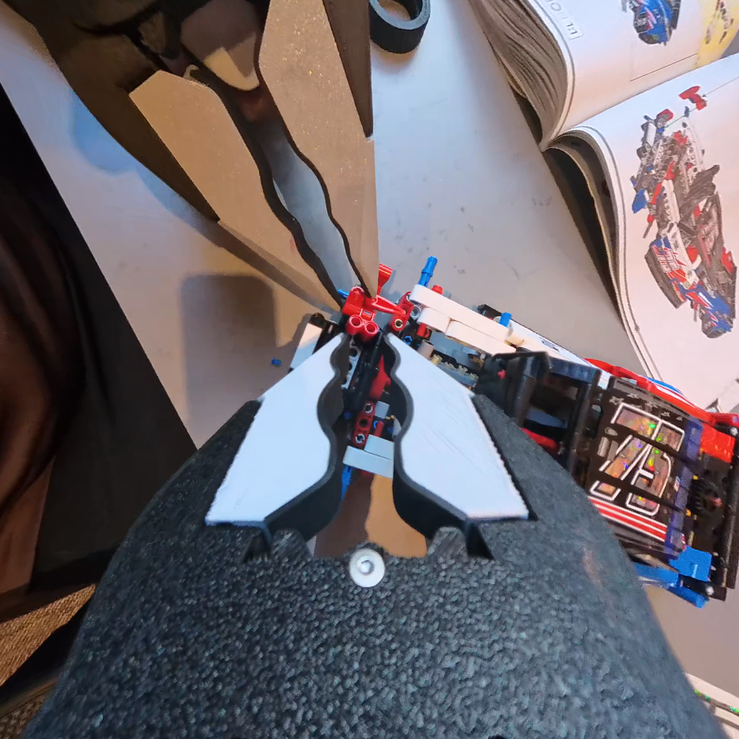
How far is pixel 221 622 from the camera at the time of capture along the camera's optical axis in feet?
0.148

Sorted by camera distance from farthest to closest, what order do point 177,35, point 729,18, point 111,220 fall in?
point 729,18 > point 111,220 > point 177,35

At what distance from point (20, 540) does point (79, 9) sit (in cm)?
29.5

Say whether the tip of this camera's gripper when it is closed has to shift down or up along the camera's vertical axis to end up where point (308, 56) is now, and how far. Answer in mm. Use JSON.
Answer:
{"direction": "up", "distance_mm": 82}

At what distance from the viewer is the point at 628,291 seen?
23.5cm

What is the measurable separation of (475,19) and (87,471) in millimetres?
424

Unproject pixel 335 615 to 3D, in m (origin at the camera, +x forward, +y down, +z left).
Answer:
(0.046, 0.037, 0.005)

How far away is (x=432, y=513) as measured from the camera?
0.224 feet

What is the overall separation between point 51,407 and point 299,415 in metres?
0.216

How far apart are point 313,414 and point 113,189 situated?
174 mm

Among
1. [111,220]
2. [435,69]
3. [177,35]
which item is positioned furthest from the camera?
[435,69]

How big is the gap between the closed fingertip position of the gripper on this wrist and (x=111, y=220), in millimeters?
147

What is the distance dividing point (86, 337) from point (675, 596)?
485 mm

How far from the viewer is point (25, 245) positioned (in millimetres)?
199

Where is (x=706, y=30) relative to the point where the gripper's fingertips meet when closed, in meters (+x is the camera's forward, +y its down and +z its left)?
(0.075, -0.235, -0.248)

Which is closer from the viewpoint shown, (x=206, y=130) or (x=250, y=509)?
(x=250, y=509)

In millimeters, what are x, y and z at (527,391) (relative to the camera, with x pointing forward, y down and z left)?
(111, 8, -57)

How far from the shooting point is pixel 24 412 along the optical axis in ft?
0.606

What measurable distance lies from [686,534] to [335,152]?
0.271 meters

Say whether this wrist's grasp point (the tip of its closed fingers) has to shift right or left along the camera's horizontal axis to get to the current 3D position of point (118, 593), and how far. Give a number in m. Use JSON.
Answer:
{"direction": "left", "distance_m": 0.041}

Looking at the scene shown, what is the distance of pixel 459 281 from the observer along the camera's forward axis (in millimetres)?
208

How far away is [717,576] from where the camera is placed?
18.8cm

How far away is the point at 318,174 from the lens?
11.6cm

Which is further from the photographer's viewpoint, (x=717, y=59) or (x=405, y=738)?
(x=717, y=59)

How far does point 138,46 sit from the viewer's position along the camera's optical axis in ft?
0.307

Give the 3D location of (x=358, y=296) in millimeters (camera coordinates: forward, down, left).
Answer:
(157, -37, 6)

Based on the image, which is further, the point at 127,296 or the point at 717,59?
the point at 717,59
